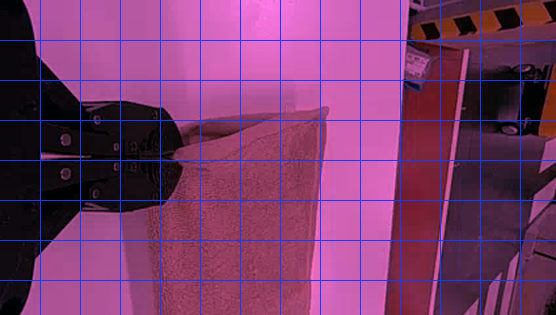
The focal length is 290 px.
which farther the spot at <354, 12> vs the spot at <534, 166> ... the spot at <534, 166>
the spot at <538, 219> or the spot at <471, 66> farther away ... the spot at <538, 219>
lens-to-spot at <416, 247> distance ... 2.44 m
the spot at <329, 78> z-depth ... 0.31 m
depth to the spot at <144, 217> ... 0.22 m
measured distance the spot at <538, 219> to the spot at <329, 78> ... 7.16 m
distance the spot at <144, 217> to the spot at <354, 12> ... 0.30 m
